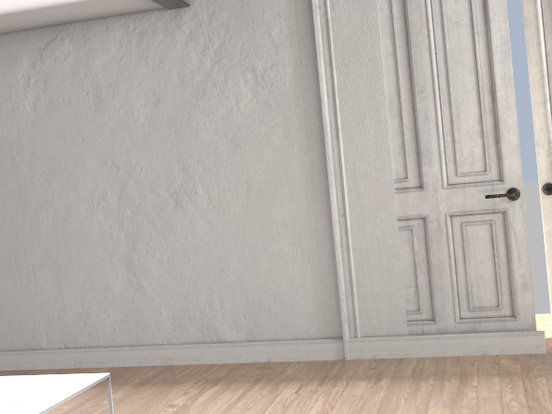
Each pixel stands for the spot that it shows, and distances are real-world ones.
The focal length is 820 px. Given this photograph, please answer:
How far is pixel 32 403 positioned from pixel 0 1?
2732 mm

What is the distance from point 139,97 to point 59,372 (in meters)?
2.02

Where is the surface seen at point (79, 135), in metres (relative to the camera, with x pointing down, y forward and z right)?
(-0.51, 5.80, -1.40)

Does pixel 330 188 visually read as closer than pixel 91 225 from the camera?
Yes

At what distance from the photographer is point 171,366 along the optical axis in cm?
566

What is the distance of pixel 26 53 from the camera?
19.3 ft

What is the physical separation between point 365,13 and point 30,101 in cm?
249

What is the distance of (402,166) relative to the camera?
531cm

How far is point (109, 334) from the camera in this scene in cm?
583

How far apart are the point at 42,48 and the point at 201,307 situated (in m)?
2.18

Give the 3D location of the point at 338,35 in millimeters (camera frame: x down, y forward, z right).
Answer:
(-1117, 5326, 409)

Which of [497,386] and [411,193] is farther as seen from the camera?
[411,193]

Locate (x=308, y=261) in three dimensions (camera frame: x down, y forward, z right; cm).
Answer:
(36, 545, 21)

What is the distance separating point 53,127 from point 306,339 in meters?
2.35

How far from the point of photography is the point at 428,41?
17.1 ft

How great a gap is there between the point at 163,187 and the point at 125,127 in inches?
20.0

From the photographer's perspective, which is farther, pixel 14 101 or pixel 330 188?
pixel 14 101

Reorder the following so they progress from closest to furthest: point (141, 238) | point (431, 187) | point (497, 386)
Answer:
point (497, 386) < point (431, 187) < point (141, 238)

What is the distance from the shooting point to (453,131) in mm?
5214

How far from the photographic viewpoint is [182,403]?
4649mm

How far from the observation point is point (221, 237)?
5.59m

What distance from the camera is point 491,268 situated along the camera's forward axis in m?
5.21

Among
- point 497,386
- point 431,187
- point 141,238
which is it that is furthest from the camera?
point 141,238
